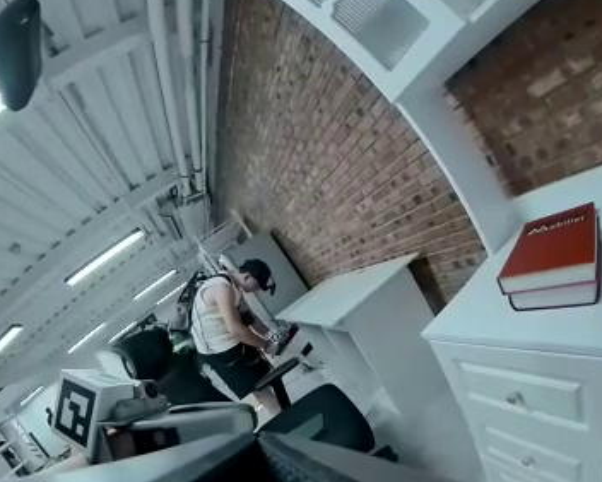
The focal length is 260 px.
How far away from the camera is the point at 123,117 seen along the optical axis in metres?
1.804

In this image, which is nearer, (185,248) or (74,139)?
(74,139)

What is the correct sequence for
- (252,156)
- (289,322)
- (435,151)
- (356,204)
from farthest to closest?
(252,156)
(289,322)
(356,204)
(435,151)

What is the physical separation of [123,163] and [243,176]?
120.2cm

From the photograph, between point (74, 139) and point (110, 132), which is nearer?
point (74, 139)

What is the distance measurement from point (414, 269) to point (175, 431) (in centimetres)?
144.5

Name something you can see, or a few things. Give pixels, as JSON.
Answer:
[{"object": "person", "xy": [224, 317]}, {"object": "red-covered book", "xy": [553, 250]}]

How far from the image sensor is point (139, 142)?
2175mm

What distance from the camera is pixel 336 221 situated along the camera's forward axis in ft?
5.785

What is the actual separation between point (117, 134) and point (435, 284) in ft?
8.516

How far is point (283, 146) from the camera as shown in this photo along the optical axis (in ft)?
5.759

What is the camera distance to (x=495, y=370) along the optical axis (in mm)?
398

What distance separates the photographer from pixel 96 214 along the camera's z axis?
241.2 cm

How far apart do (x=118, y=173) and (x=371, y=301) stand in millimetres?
2593

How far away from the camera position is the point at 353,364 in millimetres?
1373

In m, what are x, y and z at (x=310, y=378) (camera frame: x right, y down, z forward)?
(0.114, 1.237, 2.125)

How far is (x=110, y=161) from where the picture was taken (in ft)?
6.636

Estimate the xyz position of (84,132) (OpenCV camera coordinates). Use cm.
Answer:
(-158.7, -94.3, 158.1)
